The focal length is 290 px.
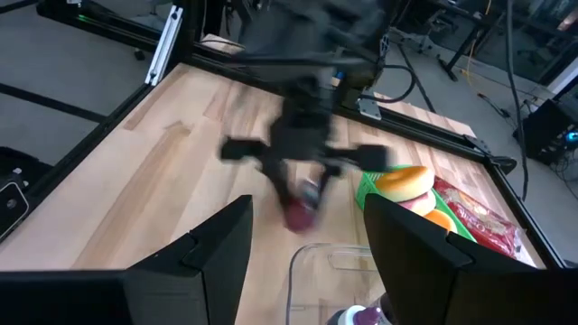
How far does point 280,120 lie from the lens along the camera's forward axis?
0.27 meters

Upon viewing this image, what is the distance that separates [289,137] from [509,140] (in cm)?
355.6

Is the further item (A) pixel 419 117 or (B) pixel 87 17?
(A) pixel 419 117

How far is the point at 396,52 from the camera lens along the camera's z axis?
3.99m

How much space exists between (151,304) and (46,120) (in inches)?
71.65

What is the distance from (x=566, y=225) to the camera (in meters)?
2.22

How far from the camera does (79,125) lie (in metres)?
1.47

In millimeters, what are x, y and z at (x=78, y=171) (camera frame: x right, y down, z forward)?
(-254, 14, 354)

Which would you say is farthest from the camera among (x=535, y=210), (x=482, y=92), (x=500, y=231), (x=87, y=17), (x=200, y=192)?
(x=482, y=92)

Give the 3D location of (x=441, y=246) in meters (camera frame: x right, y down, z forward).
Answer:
(0.035, 0.020, 0.066)

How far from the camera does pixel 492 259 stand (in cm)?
6.0

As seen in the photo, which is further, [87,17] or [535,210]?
[535,210]

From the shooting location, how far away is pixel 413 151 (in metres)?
0.63

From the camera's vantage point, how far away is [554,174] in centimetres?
281.3

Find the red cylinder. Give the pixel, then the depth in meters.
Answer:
[300,215], 0.339 meters

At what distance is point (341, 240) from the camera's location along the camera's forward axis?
400mm

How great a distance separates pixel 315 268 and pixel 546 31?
5371 millimetres

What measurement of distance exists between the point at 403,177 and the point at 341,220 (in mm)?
106
